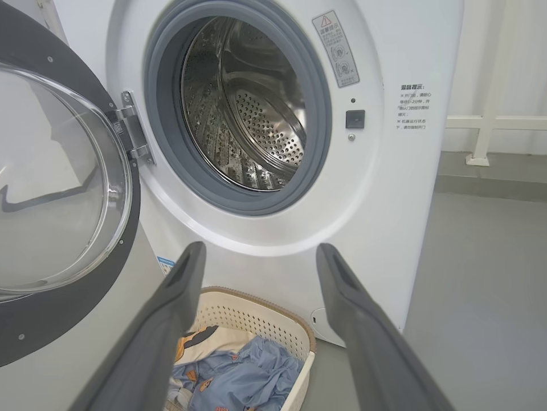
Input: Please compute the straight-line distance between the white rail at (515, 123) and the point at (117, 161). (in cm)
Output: 124.1
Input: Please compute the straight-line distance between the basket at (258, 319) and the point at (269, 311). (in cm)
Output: 4.4
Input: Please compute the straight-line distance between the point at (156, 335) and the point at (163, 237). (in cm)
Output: 63.6
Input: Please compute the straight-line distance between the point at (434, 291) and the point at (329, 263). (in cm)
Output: 73.7
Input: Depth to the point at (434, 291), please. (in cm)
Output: 69.8
